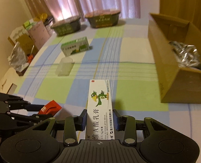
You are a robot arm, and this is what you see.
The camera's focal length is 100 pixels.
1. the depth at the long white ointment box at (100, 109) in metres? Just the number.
0.139
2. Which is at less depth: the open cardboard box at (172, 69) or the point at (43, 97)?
open cardboard box at (172, 69)
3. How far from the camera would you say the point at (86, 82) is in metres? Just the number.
0.322
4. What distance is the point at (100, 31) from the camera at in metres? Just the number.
0.521
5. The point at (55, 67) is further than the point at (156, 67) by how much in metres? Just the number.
0.110
